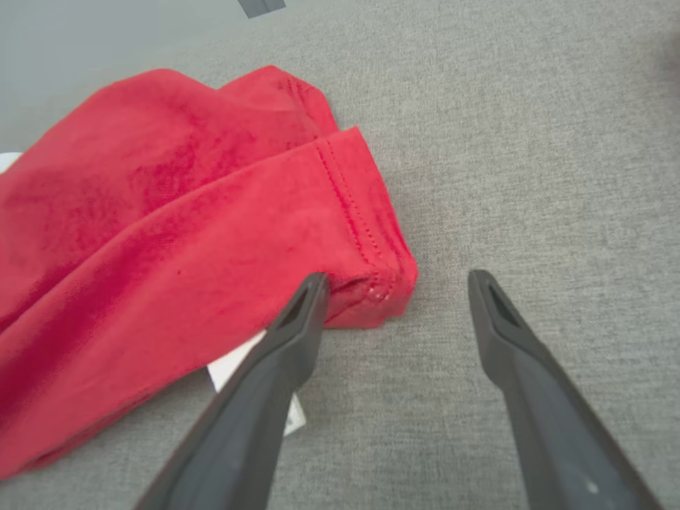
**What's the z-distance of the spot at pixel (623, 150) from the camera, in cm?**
12.4 cm

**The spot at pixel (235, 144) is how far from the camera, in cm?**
16.0 cm

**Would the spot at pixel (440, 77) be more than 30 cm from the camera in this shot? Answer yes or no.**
No

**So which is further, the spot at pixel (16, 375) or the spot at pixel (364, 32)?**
The spot at pixel (364, 32)

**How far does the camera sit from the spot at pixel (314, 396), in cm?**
12.9 cm

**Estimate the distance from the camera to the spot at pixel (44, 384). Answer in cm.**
14.3 cm

